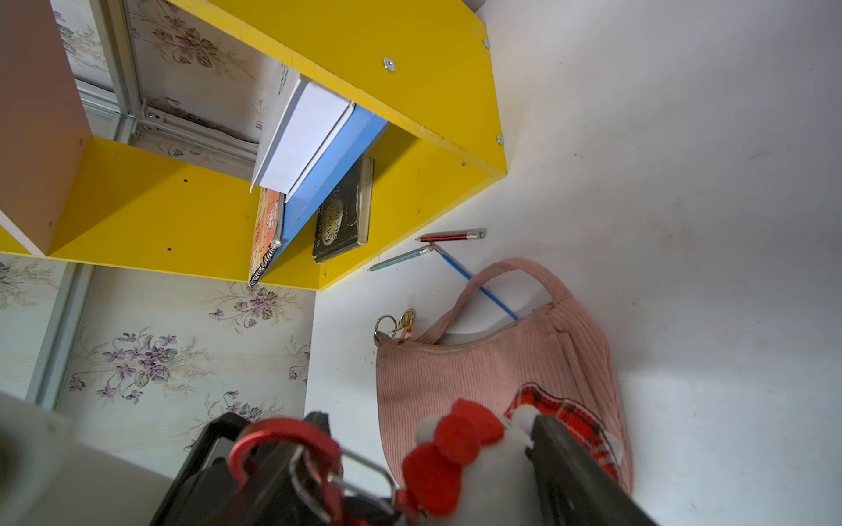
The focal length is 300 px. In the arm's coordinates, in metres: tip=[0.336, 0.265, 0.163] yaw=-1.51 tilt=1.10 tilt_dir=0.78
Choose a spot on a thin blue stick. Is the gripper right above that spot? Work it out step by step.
Thin blue stick: at (434, 245)
Going straight down, the gripper lands at: (595, 396)
Error right in the picture ≈ -0.183 m
Error up in the picture ≈ 0.137 m
Picture right, in the arm's axes = (cos(yaw), sin(yaw)) = (cos(-1.51), sin(-1.51)) = (0.061, -0.998)
Picture up, in the arm's axes = (-sin(yaw), cos(yaw)) = (0.998, 0.061)
Move = error right × picture right + error up × picture up = -0.183 × (0.061, -0.998) + 0.137 × (0.998, 0.061) = (0.126, 0.191) m
New position = tip + move = (0.336, 0.265) + (0.126, 0.191) = (0.462, 0.456) m
Length of the move = √(0.126² + 0.191²) = 0.229 m
Lined up (within 0.02 m)? 0.229 ≥ 0.02, so no
